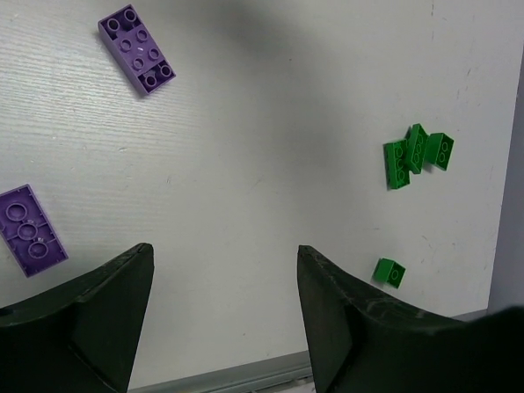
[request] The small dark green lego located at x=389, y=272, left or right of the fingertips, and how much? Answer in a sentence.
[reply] Compared with the fingertips, the small dark green lego located at x=389, y=272 sits off to the side by 21.3 centimetres right.
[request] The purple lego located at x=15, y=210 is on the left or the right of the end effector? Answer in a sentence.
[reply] To reach the purple lego located at x=15, y=210, the hand has to go left.
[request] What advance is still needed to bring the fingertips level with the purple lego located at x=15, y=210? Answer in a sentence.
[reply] The gripper's remaining advance to be level with the purple lego located at x=15, y=210 is 7.7 centimetres.
